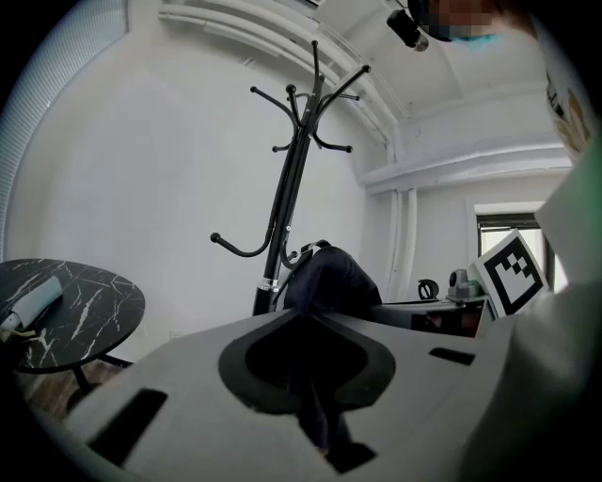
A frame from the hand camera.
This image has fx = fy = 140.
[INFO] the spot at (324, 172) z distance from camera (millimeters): 1193
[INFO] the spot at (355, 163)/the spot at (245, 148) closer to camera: spot at (245, 148)
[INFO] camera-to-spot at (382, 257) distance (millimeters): 1467
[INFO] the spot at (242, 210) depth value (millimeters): 839
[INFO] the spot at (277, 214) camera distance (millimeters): 292
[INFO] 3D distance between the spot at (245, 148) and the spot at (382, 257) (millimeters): 1650
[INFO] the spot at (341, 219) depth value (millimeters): 1321
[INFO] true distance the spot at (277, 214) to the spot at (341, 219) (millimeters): 1125
